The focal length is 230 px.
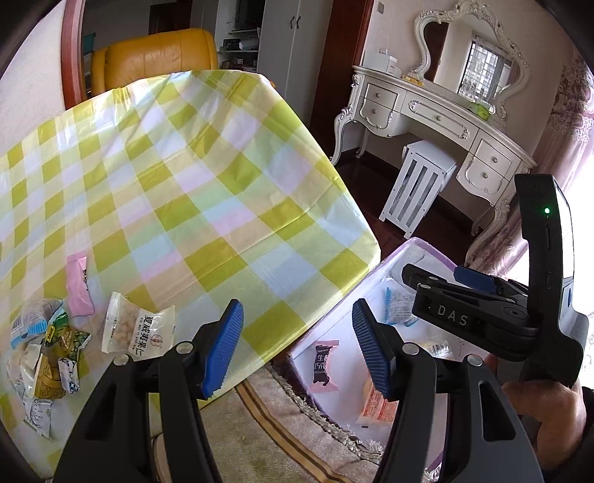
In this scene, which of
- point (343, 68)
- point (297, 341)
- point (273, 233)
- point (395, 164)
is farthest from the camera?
point (395, 164)

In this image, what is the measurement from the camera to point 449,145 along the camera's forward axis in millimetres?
1110

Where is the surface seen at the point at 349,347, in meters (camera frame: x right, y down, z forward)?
(0.084, 0.162, 0.341)

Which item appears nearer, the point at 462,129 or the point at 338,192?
the point at 338,192

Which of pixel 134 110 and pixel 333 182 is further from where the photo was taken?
pixel 134 110

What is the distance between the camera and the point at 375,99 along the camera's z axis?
42.61 inches

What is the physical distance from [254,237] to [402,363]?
23.8cm

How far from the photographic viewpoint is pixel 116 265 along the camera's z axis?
0.220 m

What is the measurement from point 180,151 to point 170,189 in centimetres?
9.6

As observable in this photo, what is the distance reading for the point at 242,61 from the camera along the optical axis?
1897 millimetres

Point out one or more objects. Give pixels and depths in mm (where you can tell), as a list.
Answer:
- fringed rug (297,420): 150 mm
- purple-rimmed box (427,247): 360 mm
- pink wrapper (78,284)
- pink chocolate packet (323,366): 296 mm
- yellow-green checked tablecloth (193,193): 317 mm

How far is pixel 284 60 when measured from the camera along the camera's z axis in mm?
1523

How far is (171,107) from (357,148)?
169.8cm

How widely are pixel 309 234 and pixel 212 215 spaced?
133 mm

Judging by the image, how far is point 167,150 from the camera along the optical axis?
0.354m

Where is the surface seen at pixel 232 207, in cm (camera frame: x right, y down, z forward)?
(-9.1, -5.5, 31.0)

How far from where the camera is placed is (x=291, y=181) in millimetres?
321

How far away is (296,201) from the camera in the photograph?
323mm
